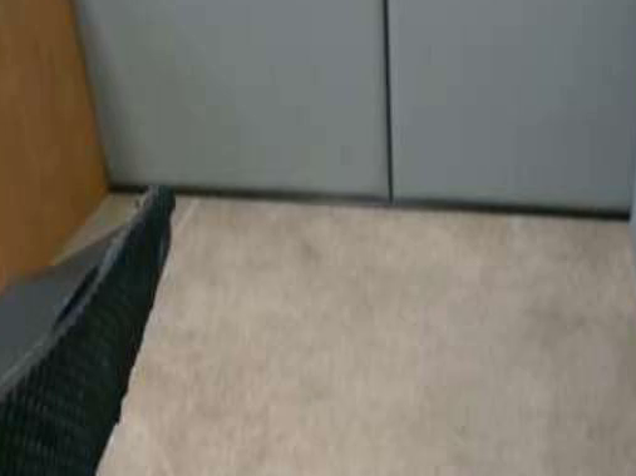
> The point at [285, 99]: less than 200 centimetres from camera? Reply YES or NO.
YES
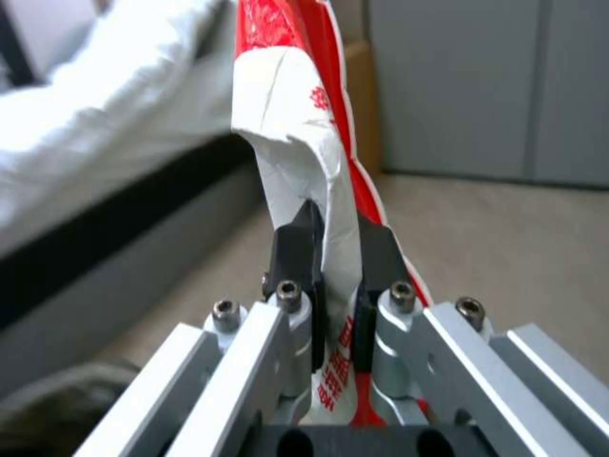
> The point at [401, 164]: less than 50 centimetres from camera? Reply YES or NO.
NO
